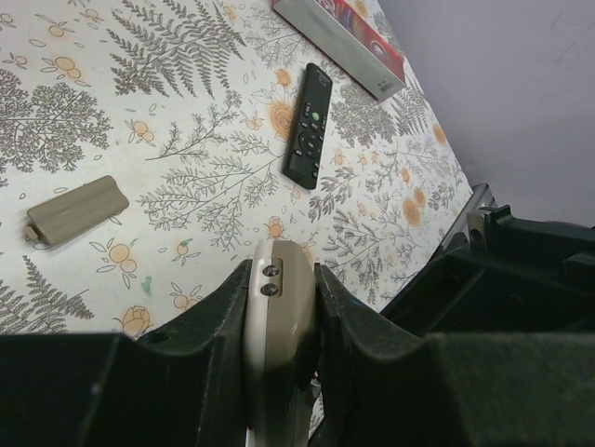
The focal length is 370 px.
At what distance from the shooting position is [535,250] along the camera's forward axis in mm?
147

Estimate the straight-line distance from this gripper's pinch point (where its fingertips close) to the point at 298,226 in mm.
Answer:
192

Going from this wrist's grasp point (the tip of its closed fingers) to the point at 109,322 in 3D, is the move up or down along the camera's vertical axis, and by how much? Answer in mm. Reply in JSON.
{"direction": "down", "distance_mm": 39}

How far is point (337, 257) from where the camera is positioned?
365mm

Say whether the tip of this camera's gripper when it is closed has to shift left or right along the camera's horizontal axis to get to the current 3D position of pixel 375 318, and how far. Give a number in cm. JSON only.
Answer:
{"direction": "right", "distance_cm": 2.2}

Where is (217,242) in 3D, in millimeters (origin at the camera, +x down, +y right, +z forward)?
(12, -56, 279)

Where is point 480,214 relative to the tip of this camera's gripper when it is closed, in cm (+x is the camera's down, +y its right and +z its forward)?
(-2.3, 8.4, 0.8)

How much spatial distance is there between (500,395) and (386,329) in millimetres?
52

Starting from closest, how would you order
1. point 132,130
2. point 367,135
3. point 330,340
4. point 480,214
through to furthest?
point 330,340 < point 480,214 < point 132,130 < point 367,135

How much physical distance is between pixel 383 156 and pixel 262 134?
20.0 cm

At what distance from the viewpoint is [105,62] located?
0.849 ft

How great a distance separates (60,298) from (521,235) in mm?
234

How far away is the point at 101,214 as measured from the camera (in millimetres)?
226

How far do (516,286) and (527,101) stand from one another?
0.588 metres

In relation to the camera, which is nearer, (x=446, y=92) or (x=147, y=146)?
(x=147, y=146)

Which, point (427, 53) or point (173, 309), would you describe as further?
point (427, 53)

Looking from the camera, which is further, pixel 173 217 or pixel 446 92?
pixel 446 92

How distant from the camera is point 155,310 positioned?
23.5 centimetres

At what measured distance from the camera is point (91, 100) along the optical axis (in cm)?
24.5

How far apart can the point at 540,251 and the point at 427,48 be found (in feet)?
1.987

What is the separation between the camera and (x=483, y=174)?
0.681 metres

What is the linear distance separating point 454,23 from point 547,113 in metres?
0.210

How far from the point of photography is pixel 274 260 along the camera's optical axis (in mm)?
113

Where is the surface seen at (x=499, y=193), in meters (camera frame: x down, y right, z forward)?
(-0.063, 0.396, 0.683)

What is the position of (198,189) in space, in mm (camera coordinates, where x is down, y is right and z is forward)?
(-29, -71, 281)

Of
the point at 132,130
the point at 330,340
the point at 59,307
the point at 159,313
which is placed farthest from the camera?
the point at 132,130

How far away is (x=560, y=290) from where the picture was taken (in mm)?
124
